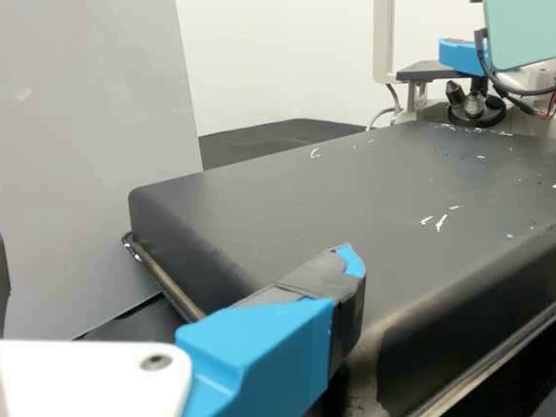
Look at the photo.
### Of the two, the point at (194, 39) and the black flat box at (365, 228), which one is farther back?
the point at (194, 39)

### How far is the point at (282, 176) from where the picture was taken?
37.2 centimeters

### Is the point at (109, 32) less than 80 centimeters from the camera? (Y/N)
Y

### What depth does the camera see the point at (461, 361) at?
20.2 centimeters

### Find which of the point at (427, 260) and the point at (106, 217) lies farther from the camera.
the point at (106, 217)

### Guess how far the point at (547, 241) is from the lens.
24.1 centimeters

